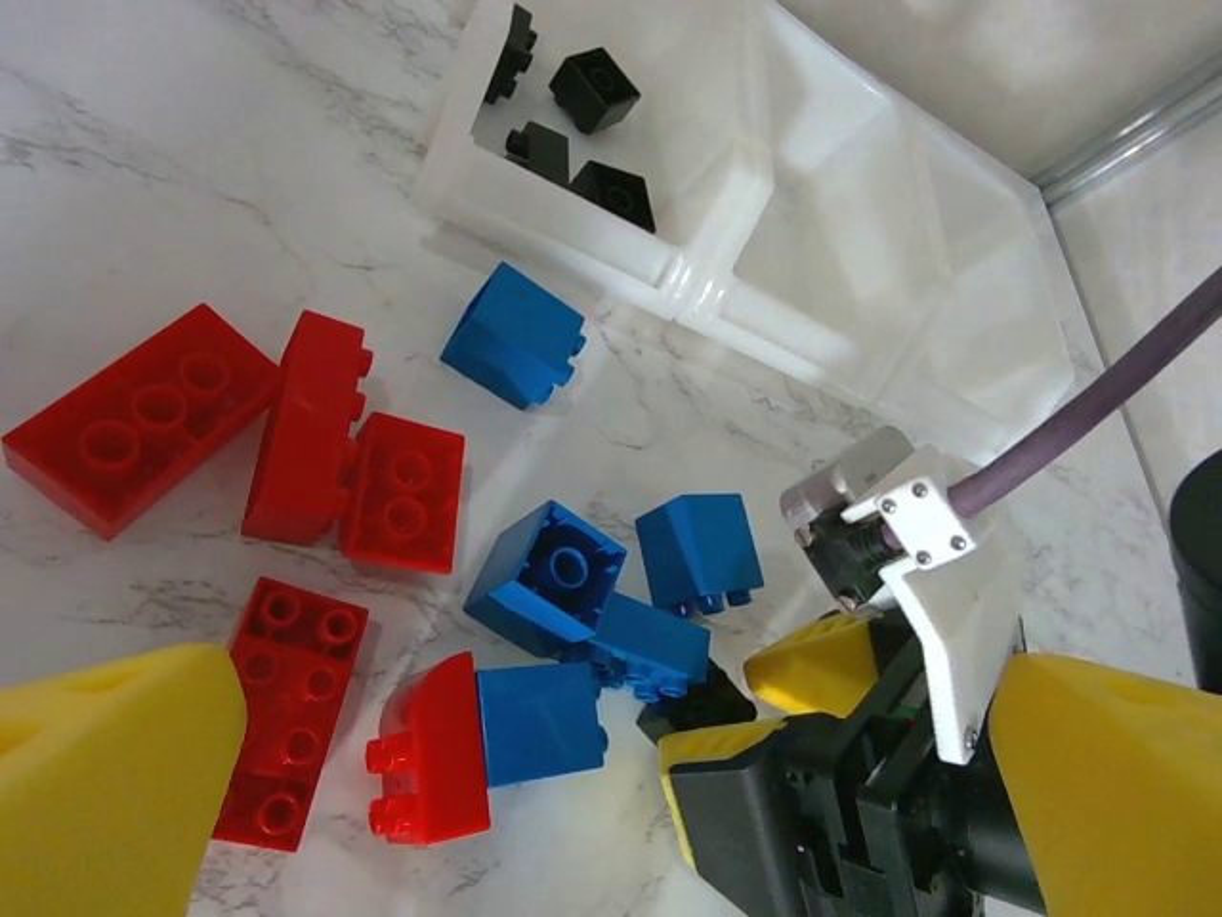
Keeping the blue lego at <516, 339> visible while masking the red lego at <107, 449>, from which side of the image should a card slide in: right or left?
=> left
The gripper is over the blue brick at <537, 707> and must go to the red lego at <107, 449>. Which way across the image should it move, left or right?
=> left
